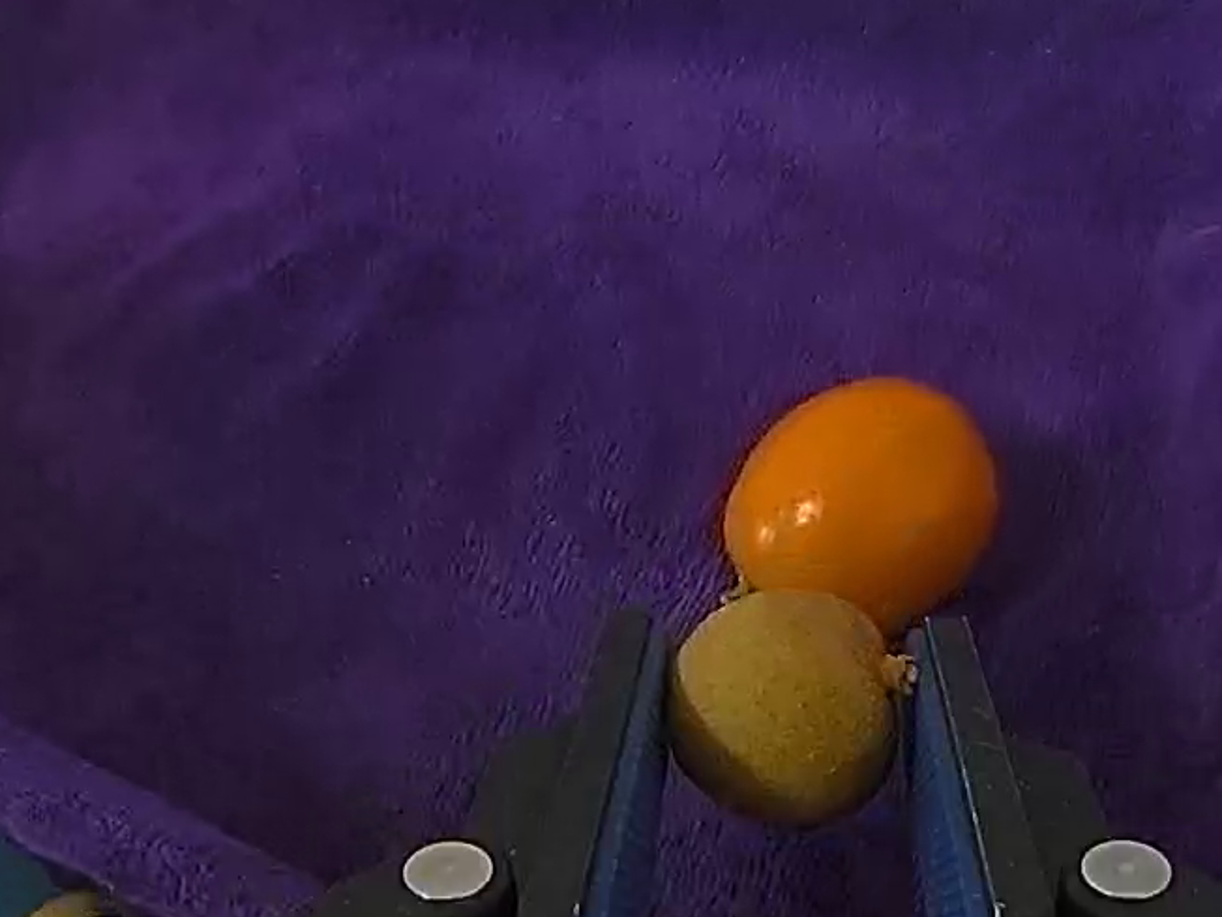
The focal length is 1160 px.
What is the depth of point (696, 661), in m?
0.109
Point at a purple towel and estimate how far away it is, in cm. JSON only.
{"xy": [342, 304], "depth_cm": 20.3}
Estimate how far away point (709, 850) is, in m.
0.132
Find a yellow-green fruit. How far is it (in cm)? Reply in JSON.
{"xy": [778, 685], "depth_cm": 10.5}
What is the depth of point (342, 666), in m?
0.152
